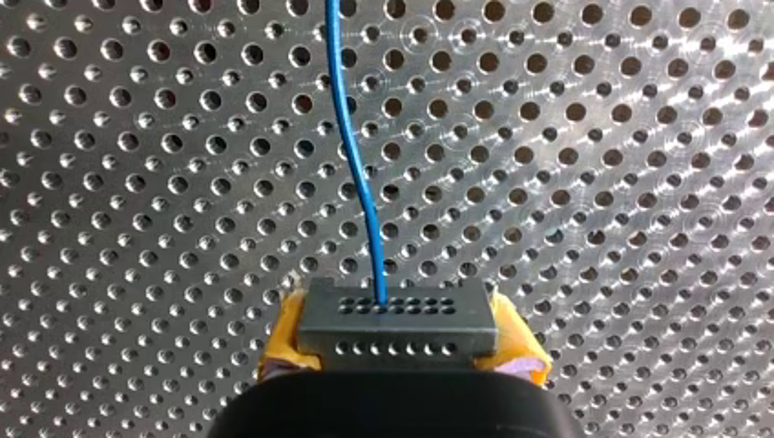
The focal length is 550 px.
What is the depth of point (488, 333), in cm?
11.3
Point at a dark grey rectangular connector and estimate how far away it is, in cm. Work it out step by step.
Position in the image: (431, 331)
Opposite edges: (300, 324), (495, 324)
Size in pixels = 495 − 300 = 195 px
True size ≈ 4.1 cm
Depth = focal length × true size ÷ size in pixels = 550 × 4.1 ÷ 195 = 11.6 cm
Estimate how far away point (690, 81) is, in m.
0.24
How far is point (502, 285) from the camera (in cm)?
28.1
